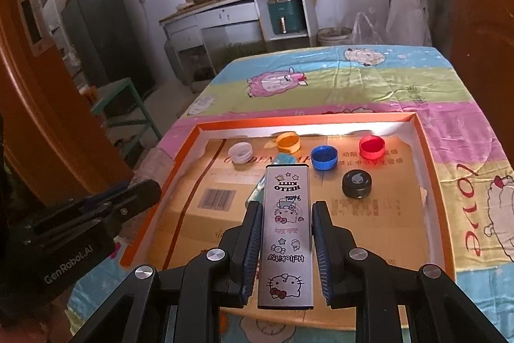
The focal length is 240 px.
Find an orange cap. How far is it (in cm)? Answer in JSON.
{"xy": [288, 141], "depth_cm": 30.3}
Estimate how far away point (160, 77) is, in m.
2.563
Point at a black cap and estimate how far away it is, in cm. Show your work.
Location: (357, 184)
Opposite edges: (357, 169), (357, 199)
Apparent span = 199 − 169 = 30 px
Real span ≈ 3.0 cm
Depth = focal length × real span ÷ apparent span = 240 × 3.0 ÷ 30 = 24.0 cm
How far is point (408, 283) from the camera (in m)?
0.065
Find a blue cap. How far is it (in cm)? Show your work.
Location: (324, 157)
Opposite edges: (310, 159), (337, 157)
Apparent span = √((337 − 310)² + (159 − 157)²) = 27 px
Real span ≈ 3.0 cm
Depth = focal length × real span ÷ apparent span = 240 × 3.0 ÷ 27 = 26.7 cm
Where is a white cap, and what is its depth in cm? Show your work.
Location: (240, 151)
Opposite edges: (228, 157), (252, 150)
Apparent span = √((252 − 228)² + (157 − 150)²) = 25 px
Real span ≈ 3.1 cm
Depth = focal length × real span ÷ apparent span = 240 × 3.1 ÷ 25 = 29.8 cm
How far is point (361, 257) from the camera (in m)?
0.075
